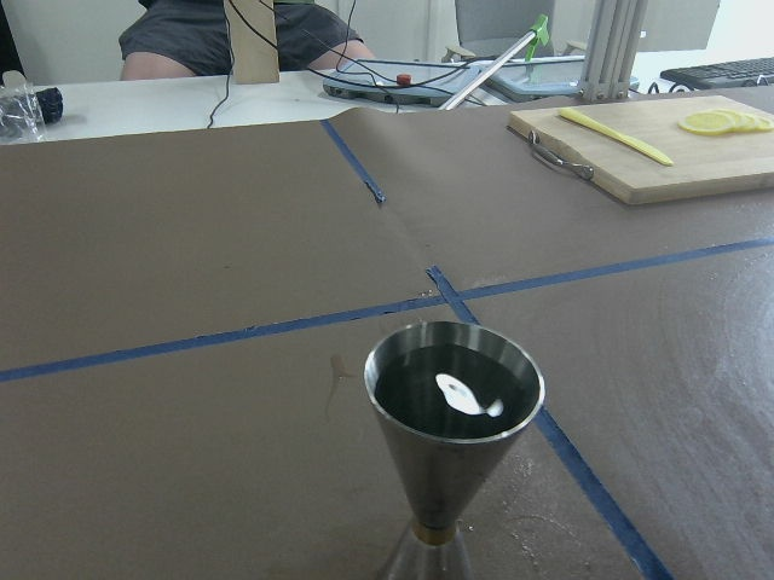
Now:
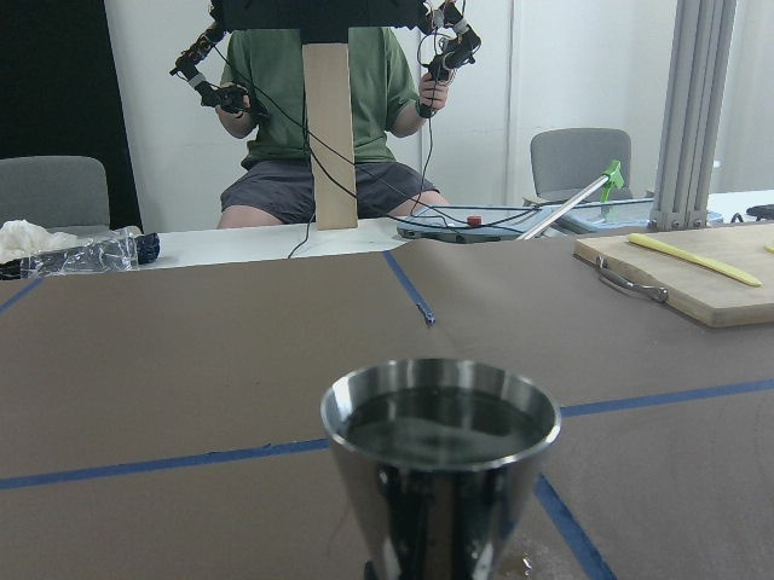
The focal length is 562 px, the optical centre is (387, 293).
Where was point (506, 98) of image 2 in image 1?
out of view
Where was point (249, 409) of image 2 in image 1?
[225, 293]
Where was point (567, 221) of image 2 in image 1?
[494, 81]
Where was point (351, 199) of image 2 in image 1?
[271, 50]
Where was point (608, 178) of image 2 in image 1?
[535, 34]
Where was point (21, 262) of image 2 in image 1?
out of view
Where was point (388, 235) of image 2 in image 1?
[314, 92]
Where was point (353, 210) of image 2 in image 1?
[275, 63]
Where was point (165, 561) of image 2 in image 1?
[186, 433]
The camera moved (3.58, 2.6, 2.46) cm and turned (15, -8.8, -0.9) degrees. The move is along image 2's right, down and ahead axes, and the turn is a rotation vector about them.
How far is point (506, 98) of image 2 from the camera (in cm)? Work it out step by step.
In image 1: out of view, so can't triangulate
Depth ≈ 258.6 cm
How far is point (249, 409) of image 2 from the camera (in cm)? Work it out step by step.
In image 1: (225, 293)
Lens distortion: small
Without the rotation = (225, 293) rotated by (-15, 8.8, 0.9) degrees = (311, 439)
Disparity in x = 311 − 249 = 62 px
Pixels from centre = 311 − 387 = -76 px
Depth = (focal length × move right − pixels from centre × move ahead) / disparity = (562 × 3.58 − (-76) × 2.46) / 62 = (2011.96 − (-186.96)) / 62 = 2198.92 / 62 = 35.5 cm
